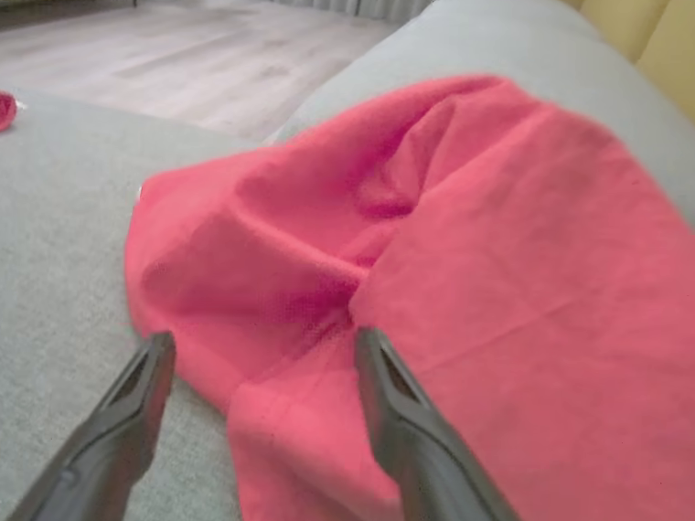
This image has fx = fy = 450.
Query: Depth reading at the point at (642, 186)? (in centimeters) Return JSON.
Result: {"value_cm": 17.3}
Query: The point at (492, 434) vs the point at (222, 31): is the first one farther from the camera? Return JSON.
Result: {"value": false}
Query: Which of these is closer to the viewer: the point at (200, 220) or the point at (582, 492)? Return JSON.
Result: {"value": "point at (582, 492)"}
Query: I'd like the distance from the camera to the point at (570, 437). (in centimeters) Return JSON.
Result: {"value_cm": 11.7}
Query: Tell me the distance from the viewpoint to the point at (548, 273). (in centimeters) Return JSON.
Result: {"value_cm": 13.8}
